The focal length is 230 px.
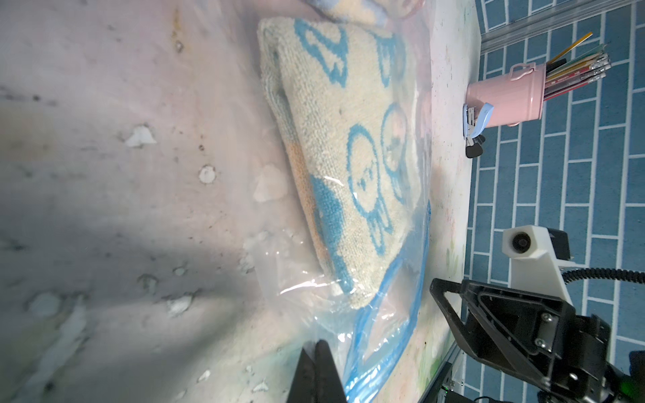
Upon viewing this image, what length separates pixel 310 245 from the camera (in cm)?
13.3

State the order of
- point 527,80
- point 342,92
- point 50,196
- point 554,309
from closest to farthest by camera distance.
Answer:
point 50,196 < point 342,92 < point 554,309 < point 527,80

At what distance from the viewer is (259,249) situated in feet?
0.356

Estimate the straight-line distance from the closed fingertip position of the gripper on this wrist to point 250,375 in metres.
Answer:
0.040

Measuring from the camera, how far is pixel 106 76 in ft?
0.219

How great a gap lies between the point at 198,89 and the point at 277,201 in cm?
5.4

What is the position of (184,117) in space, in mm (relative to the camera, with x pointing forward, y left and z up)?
(82, 48, 34)

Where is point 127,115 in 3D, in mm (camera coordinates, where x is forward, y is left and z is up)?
(71, 59, 29)

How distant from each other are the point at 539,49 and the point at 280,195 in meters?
0.806

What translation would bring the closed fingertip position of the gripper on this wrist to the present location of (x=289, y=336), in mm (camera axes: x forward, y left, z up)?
(32, 15, -13)

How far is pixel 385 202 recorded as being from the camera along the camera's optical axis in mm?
154

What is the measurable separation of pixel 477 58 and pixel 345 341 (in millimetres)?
708

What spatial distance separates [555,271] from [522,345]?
0.260 feet

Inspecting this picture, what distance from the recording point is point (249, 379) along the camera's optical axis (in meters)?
0.109

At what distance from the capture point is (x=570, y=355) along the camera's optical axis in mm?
174

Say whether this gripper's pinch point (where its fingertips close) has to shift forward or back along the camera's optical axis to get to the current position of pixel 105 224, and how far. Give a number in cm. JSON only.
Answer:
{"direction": "back", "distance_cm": 2.7}

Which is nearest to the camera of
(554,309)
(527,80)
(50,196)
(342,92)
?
(50,196)

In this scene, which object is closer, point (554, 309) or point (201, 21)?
point (201, 21)

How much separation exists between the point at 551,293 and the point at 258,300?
270 mm

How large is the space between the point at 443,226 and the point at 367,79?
0.334m

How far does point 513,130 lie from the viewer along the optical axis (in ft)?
1.892

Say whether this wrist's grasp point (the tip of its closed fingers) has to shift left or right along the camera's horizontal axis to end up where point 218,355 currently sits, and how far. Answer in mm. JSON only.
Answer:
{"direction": "left", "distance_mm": 41}

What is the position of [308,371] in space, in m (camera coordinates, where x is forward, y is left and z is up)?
(0.075, 0.002, -0.049)

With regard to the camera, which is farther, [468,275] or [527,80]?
[468,275]

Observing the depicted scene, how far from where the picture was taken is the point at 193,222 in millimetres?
87

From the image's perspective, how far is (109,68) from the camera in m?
0.067

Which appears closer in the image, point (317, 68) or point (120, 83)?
point (120, 83)
